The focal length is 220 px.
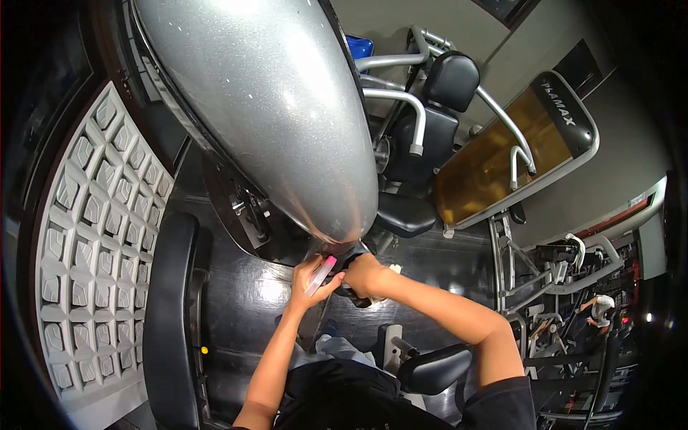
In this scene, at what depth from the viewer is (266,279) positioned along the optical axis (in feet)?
4.25

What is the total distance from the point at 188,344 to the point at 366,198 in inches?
40.27

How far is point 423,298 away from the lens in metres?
0.32

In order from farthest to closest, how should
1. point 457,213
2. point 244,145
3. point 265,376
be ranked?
point 457,213, point 265,376, point 244,145

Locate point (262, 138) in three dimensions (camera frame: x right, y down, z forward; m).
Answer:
(-0.051, -0.051, 0.125)

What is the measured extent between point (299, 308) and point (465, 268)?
1.80m

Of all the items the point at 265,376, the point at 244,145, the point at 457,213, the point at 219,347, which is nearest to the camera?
the point at 244,145

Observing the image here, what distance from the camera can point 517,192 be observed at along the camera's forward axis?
1021 millimetres

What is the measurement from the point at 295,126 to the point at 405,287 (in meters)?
0.29

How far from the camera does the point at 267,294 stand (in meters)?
1.26

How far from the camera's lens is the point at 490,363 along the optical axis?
0.689 feet

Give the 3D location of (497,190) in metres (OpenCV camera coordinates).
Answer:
(1.233, -0.237, 1.443)

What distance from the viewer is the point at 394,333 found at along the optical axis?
4.197 feet

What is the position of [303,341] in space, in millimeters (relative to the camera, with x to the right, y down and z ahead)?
(-254, 758, 1216)

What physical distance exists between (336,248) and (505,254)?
6.547 feet

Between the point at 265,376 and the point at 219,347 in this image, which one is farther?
the point at 219,347

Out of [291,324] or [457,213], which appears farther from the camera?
[457,213]

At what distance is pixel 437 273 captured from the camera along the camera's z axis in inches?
64.26

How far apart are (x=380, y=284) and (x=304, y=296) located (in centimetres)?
15.4

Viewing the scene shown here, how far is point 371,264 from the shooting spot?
389 millimetres

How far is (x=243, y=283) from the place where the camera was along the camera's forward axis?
1233mm

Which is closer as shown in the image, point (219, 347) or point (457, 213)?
point (219, 347)

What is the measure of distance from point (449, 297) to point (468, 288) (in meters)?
1.77
